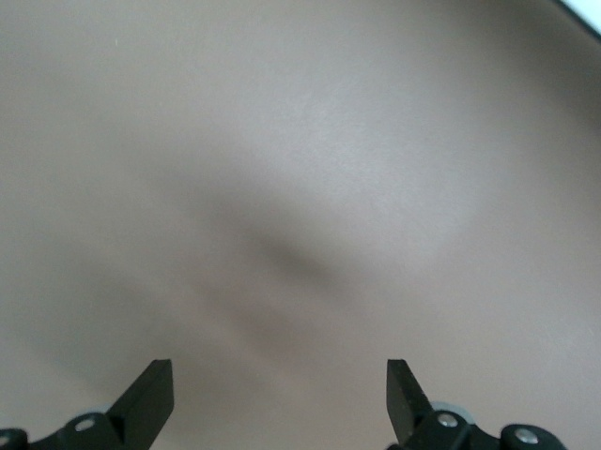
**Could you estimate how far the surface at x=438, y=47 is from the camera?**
32.9 centimetres.

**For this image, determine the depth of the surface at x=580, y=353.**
36.6 centimetres.

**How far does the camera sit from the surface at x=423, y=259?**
35.7 centimetres.

